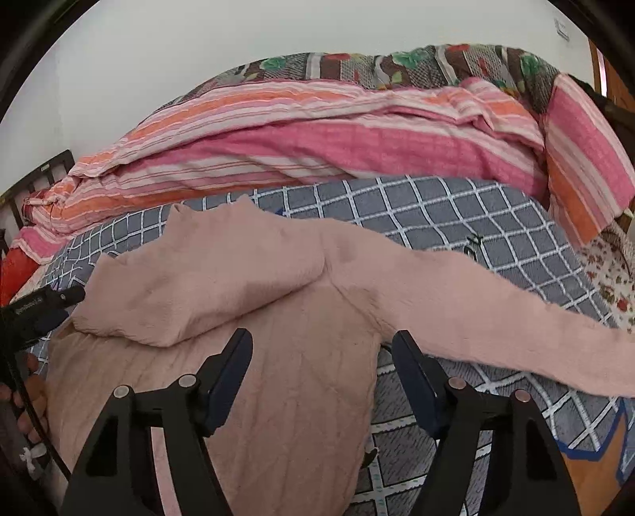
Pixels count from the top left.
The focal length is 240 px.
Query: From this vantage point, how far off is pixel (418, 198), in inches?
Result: Approx. 11.2 in.
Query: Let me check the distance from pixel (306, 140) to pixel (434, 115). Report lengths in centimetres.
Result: Approx. 19.5 cm.
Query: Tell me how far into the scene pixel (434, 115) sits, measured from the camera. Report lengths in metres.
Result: Approx. 0.279 m.
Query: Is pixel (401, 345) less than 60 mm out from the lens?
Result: Nope.
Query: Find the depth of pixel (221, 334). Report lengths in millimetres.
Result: Approx. 174 mm.
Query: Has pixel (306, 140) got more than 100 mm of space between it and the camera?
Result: Yep.
